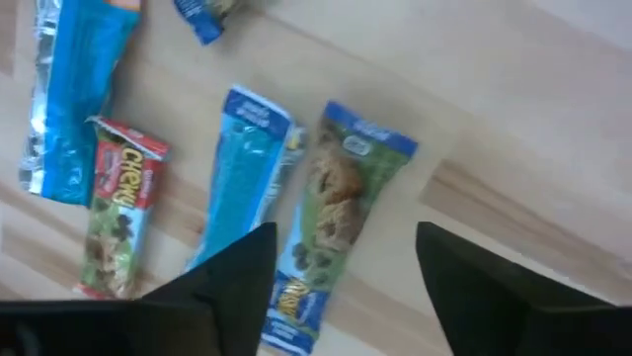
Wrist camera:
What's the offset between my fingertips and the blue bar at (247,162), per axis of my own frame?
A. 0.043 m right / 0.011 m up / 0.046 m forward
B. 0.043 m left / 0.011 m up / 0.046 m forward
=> B
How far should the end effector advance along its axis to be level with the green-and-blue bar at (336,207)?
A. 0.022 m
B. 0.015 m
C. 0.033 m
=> C
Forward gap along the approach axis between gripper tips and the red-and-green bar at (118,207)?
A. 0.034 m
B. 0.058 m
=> B
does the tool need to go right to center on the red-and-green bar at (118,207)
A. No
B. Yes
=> A
